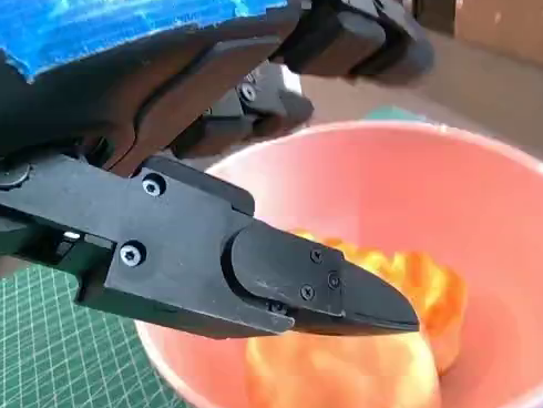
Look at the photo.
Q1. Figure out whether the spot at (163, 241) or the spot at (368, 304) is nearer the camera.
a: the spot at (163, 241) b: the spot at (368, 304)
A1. a

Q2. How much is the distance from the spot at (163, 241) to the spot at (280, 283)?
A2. 0.033 meters.

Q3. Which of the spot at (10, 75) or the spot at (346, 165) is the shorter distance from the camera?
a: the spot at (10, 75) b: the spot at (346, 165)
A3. a

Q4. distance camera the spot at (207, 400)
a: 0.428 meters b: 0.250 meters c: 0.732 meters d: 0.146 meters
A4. d

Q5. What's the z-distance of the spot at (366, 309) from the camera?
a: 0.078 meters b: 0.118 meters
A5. b

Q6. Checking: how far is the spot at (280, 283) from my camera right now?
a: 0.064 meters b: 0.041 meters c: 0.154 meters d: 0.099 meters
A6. d

